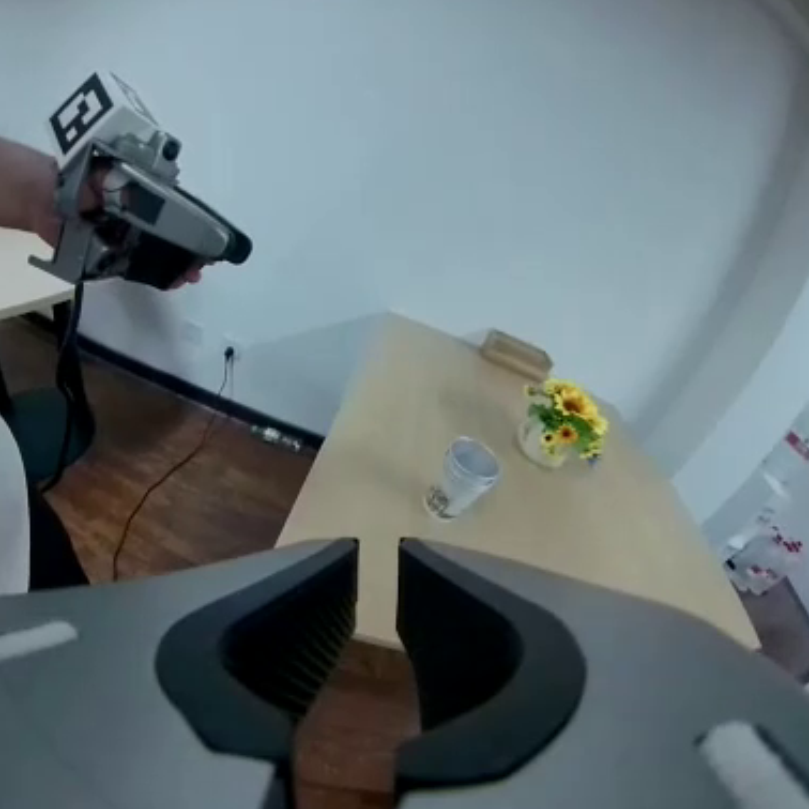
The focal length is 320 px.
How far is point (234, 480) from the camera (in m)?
1.217
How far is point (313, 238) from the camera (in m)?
1.038
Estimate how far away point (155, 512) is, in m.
0.982
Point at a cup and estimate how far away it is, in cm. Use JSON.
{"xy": [465, 476], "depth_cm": 37.8}
